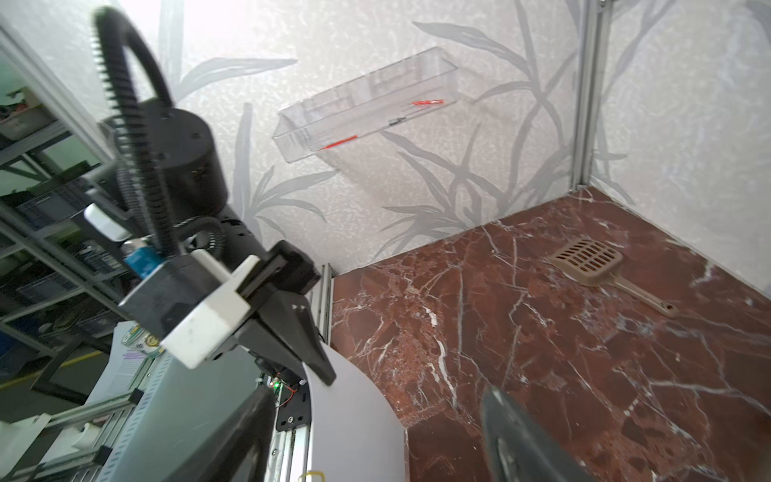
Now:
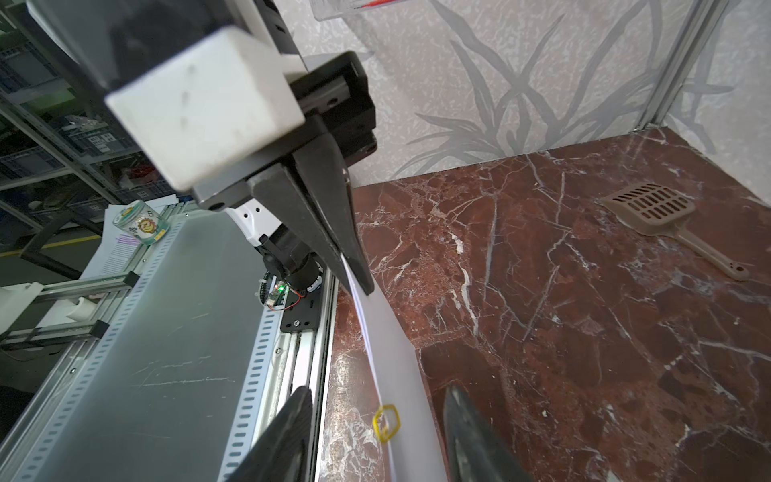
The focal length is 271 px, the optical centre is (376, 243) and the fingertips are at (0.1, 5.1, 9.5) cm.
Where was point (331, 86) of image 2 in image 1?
[273, 262]
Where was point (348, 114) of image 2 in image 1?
[290, 270]
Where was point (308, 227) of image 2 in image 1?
[277, 352]
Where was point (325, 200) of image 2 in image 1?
[285, 331]
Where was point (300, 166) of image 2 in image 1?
[264, 316]
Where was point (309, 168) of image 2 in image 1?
[270, 316]
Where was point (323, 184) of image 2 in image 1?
[282, 322]
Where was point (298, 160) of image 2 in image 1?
[262, 313]
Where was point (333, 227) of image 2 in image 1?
[293, 346]
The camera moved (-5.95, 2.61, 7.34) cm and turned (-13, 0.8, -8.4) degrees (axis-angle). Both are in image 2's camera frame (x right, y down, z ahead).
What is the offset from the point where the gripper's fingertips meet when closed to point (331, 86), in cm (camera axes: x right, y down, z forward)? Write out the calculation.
Match in image 1: (273, 262)
Lens distortion: small, but non-square pixels can throw off triangulation
Estimated depth ≈ 13.1 cm
Right of the camera ≈ -2.2 cm
Down from the camera ≈ -7.1 cm
From the fingertips = (right, down, depth) - fingertips = (-2.2, -7.1, 13.1) - (0.1, 5.1, 9.5) = (-2.3, -12.2, 3.6) cm
Between the fingers? no
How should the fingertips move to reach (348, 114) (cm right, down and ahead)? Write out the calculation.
Match in image 1: (290, 270)
Lens distortion: small, but non-square pixels can throw off triangulation
Estimated depth ≈ 14.8 cm
Right of the camera ≈ -1.5 cm
Down from the camera ≈ -6.6 cm
From the fingertips = (right, down, depth) - fingertips = (-1.5, -6.6, 14.8) - (0.1, 5.1, 9.5) = (-1.6, -11.7, 5.3) cm
Between the fingers? no
